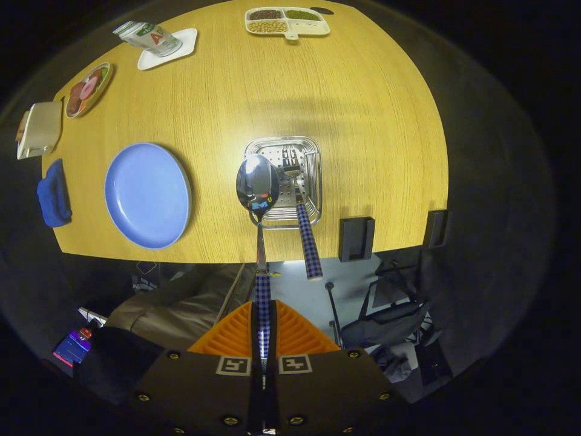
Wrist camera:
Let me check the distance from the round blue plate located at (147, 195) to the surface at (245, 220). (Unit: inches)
roughly 7.5 inches
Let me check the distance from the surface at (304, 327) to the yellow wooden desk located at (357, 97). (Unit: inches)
roughly 13.7 inches
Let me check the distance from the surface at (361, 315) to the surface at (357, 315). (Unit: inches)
roughly 21.5 inches
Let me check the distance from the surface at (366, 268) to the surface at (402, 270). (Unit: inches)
roughly 10.4 inches
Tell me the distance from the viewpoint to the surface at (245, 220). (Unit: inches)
roughly 12.2 inches
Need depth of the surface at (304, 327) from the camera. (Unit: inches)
roughly 3.8 inches
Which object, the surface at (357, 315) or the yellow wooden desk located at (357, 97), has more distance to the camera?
the surface at (357, 315)
